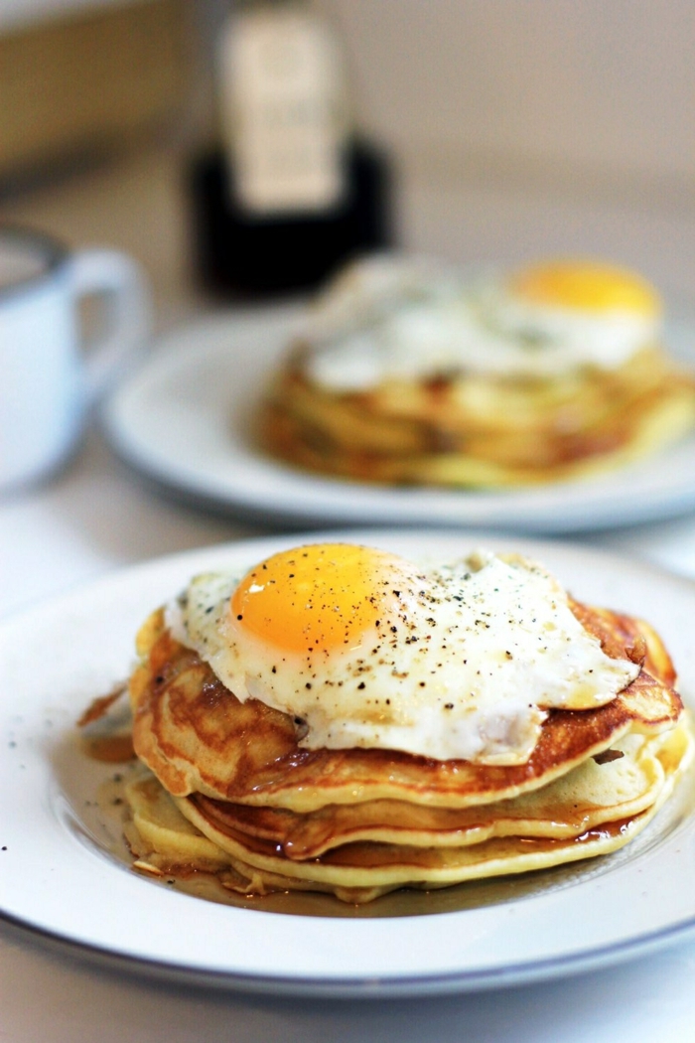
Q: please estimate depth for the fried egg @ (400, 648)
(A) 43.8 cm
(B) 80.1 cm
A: A
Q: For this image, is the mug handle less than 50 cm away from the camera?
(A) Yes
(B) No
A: B
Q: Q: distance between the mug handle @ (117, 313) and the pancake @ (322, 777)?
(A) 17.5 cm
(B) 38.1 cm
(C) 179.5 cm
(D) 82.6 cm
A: B
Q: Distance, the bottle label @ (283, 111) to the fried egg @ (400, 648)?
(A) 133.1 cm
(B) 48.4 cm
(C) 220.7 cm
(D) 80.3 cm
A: B
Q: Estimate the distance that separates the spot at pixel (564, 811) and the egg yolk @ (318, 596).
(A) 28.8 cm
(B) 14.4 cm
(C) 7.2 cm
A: C
